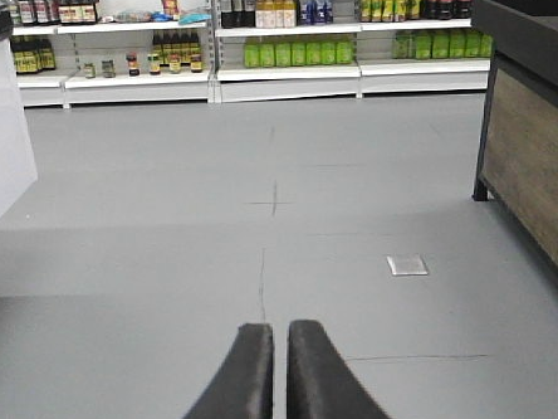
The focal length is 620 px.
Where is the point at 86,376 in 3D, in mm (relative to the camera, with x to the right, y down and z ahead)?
(-488, 423, 1576)

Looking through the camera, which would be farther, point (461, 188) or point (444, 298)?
point (461, 188)

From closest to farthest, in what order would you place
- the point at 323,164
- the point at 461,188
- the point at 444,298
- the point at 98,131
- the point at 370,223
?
the point at 444,298 → the point at 370,223 → the point at 461,188 → the point at 323,164 → the point at 98,131

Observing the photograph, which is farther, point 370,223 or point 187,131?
point 187,131

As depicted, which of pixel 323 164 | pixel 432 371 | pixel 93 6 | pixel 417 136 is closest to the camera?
pixel 432 371

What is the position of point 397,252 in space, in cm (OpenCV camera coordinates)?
(40.1, 14.5, 211.2)

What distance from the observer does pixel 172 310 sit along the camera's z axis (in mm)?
1834

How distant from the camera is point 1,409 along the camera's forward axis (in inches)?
58.31

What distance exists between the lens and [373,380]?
5.011 feet

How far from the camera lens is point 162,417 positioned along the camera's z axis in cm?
143.9

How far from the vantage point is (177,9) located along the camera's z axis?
4.06 meters

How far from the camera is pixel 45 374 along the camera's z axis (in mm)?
1591

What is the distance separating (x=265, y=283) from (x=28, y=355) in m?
0.71

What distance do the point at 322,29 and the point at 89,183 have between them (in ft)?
6.01

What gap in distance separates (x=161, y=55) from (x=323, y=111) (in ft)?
3.69

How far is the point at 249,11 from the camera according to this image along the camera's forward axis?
3906 mm

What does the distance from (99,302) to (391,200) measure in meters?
1.21

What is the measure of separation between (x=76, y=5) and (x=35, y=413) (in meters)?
2.98

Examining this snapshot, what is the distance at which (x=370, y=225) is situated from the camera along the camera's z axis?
2.30 metres

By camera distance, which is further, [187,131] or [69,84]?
[69,84]

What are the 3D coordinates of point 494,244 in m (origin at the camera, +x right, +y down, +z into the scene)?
(0.731, 0.120, 2.129)

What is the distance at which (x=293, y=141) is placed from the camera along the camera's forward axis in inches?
126.88

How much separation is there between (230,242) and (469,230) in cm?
85.4
